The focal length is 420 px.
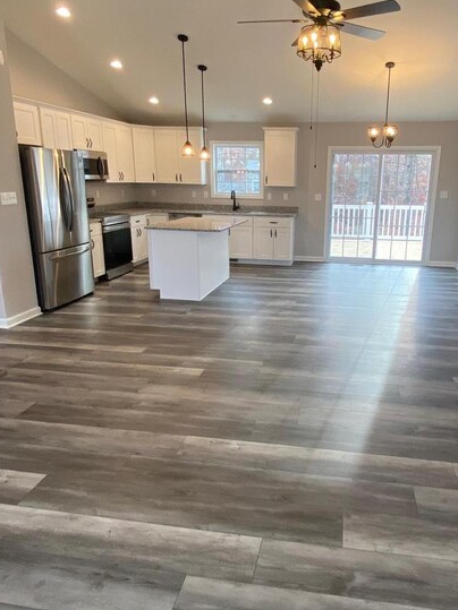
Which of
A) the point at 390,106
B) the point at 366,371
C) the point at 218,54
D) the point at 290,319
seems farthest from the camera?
the point at 390,106

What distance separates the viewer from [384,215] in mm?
7443

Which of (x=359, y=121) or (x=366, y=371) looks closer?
(x=366, y=371)

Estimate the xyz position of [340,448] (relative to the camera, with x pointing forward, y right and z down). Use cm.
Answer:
(237, 65, 83)

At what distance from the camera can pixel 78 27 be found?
5.22 metres

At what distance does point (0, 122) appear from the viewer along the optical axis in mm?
4229

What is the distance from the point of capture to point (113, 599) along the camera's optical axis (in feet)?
5.32

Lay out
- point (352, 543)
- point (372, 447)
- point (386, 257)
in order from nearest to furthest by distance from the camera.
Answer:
point (352, 543)
point (372, 447)
point (386, 257)

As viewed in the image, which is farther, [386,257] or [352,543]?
[386,257]

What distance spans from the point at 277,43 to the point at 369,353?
4.00 metres

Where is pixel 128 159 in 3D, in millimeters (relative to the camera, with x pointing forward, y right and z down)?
(7418, -1692, -2557)

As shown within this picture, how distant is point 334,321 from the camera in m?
4.47

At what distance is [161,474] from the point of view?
226cm

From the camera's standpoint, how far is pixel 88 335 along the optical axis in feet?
14.0

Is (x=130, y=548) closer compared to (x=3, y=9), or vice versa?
(x=130, y=548)

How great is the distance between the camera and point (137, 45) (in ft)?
17.9

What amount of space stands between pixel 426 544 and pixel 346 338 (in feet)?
7.82

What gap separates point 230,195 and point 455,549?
23.5 feet

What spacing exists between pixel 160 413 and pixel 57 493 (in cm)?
78

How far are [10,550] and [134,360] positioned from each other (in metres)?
1.86

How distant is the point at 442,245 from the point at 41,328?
6562 mm

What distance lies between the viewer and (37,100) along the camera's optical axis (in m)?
5.90

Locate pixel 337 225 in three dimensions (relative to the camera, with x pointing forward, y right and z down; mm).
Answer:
(7729, 2105, -1533)
